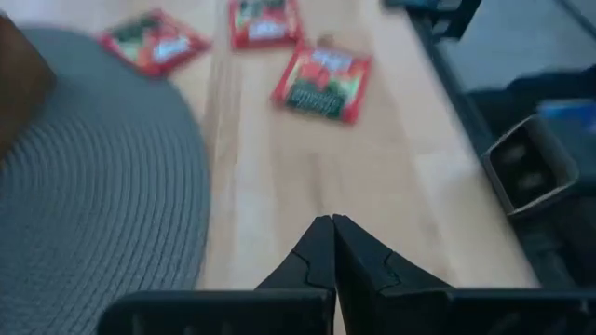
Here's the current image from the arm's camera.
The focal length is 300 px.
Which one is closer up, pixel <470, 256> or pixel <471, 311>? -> Pixel <471, 311>
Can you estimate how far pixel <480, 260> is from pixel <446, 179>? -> 0.054 meters
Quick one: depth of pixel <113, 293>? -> 0.156 meters
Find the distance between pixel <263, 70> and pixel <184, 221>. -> 0.138 meters
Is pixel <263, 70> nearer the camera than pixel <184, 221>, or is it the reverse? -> Pixel <184, 221>
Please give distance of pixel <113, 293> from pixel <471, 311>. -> 0.176 meters
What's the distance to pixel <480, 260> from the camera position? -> 0.175 meters
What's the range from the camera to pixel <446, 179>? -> 0.201 meters
